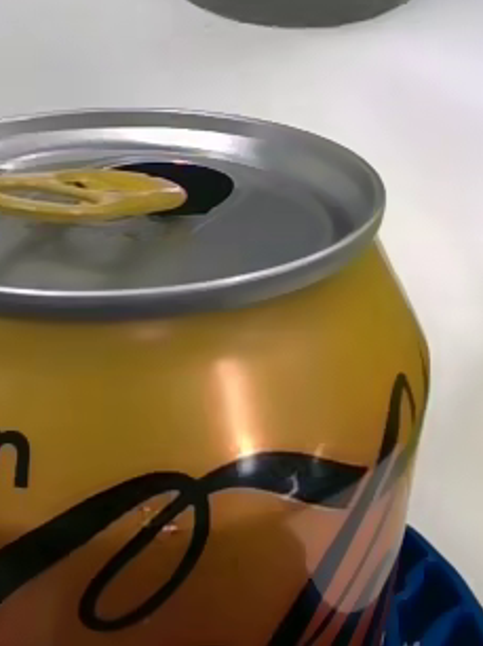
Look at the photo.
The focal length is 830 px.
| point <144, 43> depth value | 43.2 centimetres |
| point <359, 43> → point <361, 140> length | 7.8 centimetres |
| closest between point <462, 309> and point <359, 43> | point <462, 309> |
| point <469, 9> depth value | 45.2 centimetres |
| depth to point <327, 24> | 44.1 centimetres |
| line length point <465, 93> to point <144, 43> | 16.5 centimetres |
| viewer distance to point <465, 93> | 40.8 centimetres |
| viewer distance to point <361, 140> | 38.7 centimetres |
